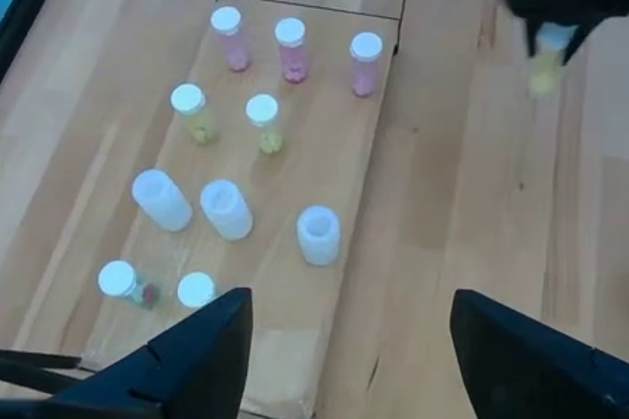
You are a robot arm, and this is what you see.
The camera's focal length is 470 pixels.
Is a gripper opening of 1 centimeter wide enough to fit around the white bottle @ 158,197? No
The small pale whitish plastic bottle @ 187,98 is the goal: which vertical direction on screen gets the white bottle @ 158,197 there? Up
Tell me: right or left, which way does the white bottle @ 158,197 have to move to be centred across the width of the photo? Right
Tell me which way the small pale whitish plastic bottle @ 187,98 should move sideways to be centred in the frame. Right
